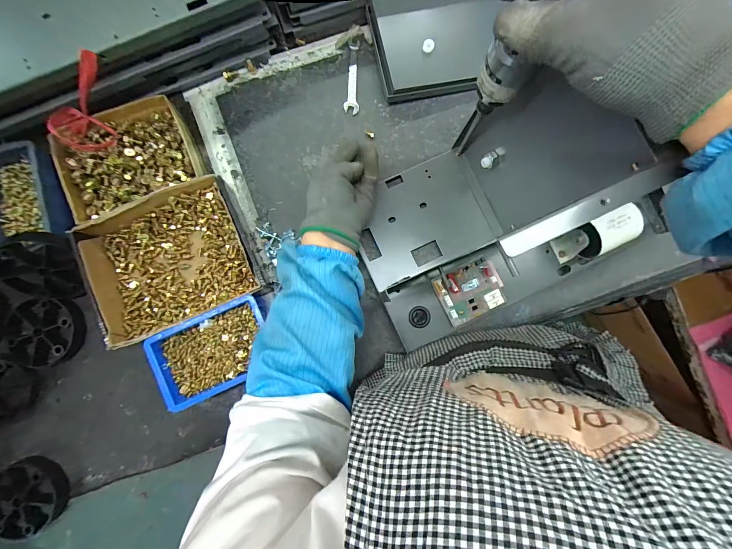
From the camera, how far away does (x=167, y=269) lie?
43.2 cm

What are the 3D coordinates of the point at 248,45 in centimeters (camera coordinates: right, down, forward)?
(-17.2, -33.5, 45.6)

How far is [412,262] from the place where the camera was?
1.451ft

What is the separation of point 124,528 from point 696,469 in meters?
0.653

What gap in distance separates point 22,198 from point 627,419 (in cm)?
70.6

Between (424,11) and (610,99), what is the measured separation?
0.404 m

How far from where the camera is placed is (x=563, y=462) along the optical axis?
14.6cm

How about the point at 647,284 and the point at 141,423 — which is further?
the point at 647,284

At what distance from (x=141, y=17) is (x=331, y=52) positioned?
24.9 centimetres

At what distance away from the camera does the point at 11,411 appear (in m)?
0.415

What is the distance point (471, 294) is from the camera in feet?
1.405

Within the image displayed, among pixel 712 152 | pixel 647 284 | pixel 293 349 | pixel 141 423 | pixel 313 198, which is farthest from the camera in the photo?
pixel 647 284

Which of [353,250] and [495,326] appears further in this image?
[495,326]

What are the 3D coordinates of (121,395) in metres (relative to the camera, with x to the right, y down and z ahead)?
(-0.326, 0.161, 0.415)

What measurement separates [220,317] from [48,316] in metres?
0.253

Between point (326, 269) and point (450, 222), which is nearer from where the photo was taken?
point (326, 269)

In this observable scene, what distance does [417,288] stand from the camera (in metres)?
0.438

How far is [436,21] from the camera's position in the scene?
1.515ft

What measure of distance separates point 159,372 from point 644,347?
1.317 m

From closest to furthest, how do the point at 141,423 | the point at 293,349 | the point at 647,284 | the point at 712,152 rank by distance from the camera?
the point at 712,152
the point at 293,349
the point at 141,423
the point at 647,284

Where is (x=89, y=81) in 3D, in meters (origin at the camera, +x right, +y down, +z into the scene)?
(-0.358, -0.251, 0.404)

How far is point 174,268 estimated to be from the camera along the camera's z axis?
436mm

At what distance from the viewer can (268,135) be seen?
0.473 metres
